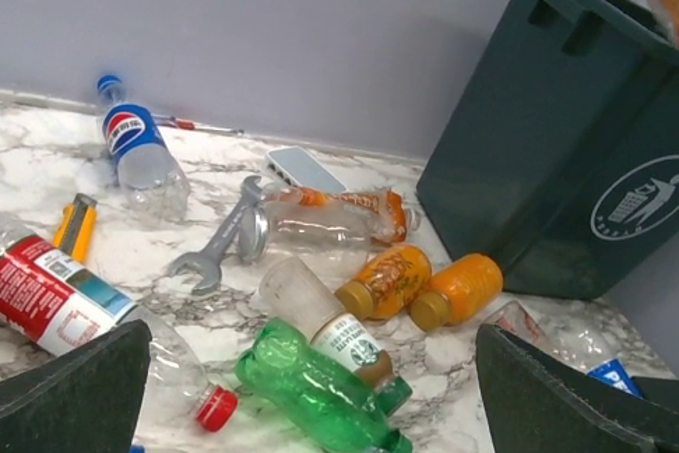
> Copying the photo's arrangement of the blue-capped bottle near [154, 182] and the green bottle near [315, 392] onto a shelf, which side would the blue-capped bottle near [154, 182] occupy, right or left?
left
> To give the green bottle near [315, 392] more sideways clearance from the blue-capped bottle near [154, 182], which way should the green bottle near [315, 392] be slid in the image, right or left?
right
